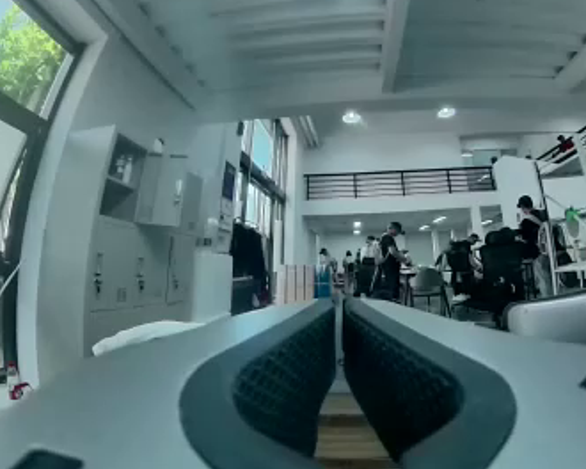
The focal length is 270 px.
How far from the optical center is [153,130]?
219.0 centimetres

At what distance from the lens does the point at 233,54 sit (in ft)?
6.82

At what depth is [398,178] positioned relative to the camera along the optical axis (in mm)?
5257

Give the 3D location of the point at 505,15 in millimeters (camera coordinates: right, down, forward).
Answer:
(1638, -1650, 1232)

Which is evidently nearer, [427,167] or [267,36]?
[267,36]

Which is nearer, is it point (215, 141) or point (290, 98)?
point (290, 98)

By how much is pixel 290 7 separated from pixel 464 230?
19.232ft

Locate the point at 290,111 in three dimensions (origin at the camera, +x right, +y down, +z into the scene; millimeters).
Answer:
(-54, -1253, 2567)

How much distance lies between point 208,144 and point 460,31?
294.8 cm

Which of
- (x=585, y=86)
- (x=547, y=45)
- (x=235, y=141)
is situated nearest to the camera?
(x=547, y=45)

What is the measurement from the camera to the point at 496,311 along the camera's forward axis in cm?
242.6

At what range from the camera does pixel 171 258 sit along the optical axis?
1842 mm

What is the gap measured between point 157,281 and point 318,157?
463.5cm

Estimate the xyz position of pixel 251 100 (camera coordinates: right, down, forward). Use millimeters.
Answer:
(-470, -1364, 2569)

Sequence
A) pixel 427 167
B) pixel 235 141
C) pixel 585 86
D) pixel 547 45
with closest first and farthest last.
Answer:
pixel 547 45 → pixel 585 86 → pixel 235 141 → pixel 427 167

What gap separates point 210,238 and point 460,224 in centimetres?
548.4

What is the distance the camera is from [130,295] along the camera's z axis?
1.48m

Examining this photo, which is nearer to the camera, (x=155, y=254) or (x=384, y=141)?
(x=155, y=254)

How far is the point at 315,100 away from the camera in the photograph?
2373 millimetres

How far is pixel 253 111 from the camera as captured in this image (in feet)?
8.48

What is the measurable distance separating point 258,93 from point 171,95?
0.88 metres

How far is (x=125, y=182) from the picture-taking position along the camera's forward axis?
151.2 centimetres

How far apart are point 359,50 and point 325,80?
49.0 centimetres
